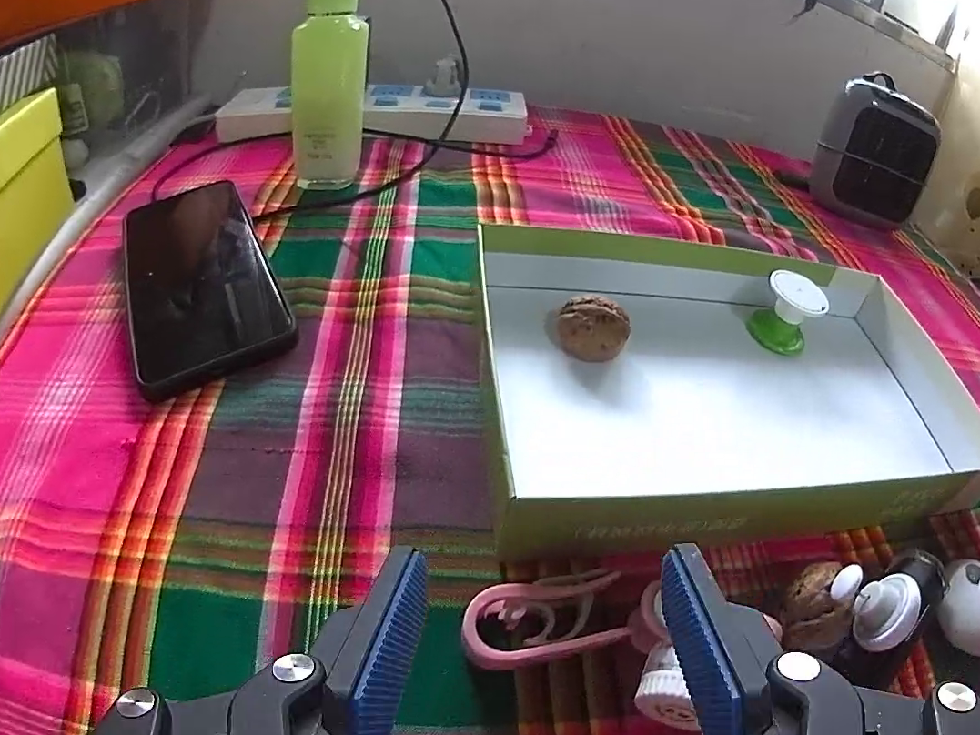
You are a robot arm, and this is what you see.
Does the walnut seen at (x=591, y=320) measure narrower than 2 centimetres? no
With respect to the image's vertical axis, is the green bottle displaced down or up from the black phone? up
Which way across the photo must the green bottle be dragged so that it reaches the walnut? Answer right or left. right
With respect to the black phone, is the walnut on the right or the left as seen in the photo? right
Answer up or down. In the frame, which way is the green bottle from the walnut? up
